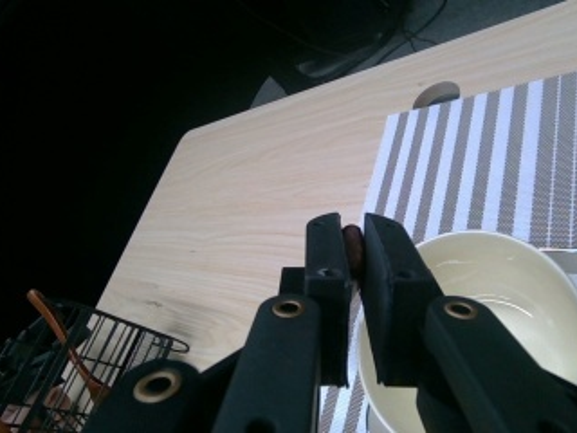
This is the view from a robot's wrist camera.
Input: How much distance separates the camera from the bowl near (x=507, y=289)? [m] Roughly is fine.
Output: 0.23 m.
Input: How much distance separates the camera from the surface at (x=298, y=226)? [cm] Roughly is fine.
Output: 43 cm.
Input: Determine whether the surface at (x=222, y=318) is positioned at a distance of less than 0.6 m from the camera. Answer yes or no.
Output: Yes.
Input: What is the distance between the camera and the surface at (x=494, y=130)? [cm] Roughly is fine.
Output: 32 cm.
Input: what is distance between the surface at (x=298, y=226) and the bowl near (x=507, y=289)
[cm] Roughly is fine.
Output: 24 cm.
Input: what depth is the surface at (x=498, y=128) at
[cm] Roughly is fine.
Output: 32 cm.
